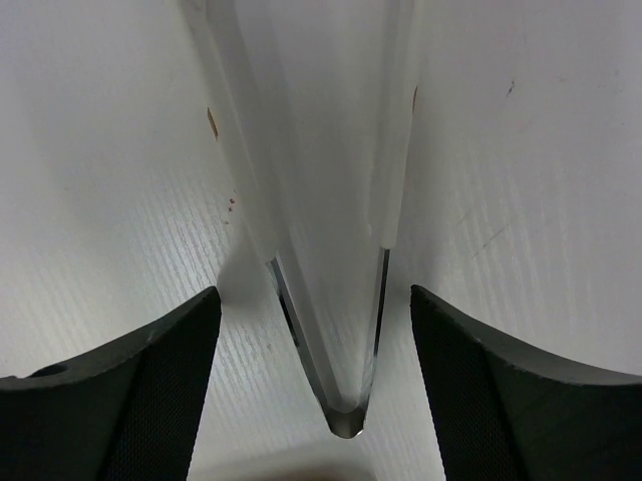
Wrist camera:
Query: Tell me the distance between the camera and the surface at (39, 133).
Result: 13.7 centimeters.
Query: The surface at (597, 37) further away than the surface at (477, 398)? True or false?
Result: True.
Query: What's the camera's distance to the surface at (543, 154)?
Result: 13.8 centimeters.
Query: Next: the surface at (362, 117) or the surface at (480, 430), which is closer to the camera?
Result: The surface at (480, 430).
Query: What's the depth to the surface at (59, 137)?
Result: 13.7 centimeters.
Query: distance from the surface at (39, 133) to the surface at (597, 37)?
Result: 19.4 centimeters.
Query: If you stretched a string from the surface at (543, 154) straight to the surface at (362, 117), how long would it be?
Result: 6.6 centimeters.
